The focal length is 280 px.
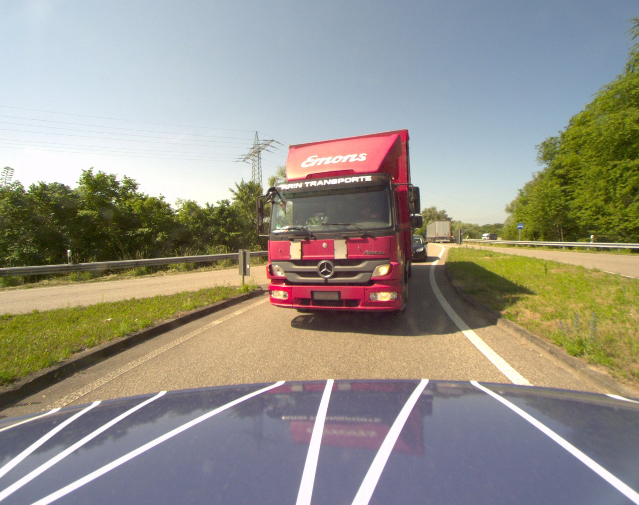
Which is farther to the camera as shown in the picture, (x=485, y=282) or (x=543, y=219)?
(x=543, y=219)

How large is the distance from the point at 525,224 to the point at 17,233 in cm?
4626

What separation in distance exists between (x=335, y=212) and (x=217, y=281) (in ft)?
25.2

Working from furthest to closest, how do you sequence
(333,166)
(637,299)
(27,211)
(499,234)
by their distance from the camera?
(499,234), (27,211), (637,299), (333,166)

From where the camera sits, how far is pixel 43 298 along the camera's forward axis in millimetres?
9367

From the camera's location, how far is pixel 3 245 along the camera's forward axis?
50.4 feet

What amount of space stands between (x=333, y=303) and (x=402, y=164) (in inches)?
120

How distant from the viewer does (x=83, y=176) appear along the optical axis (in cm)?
1577

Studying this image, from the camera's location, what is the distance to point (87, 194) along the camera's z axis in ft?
53.3

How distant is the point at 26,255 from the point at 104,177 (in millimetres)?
5486

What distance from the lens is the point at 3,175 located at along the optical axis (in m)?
14.4

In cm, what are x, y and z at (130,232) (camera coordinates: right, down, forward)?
(-1223, -132, 1869)

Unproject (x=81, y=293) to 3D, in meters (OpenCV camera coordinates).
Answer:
(-8.18, 1.38, 10.08)

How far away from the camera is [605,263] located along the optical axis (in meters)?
12.6

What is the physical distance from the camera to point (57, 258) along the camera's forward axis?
1795 cm

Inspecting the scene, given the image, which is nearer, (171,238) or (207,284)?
(207,284)

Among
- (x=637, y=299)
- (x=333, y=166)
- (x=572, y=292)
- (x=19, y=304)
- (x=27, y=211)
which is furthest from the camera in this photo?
(x=27, y=211)

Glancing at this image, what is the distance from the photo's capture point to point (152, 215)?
60.3ft

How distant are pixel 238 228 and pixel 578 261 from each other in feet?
77.5

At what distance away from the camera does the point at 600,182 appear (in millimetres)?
22411

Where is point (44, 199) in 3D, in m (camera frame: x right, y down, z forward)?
(-15.93, -3.09, 16.85)

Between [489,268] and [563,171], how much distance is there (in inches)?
1127

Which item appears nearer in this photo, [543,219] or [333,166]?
[333,166]
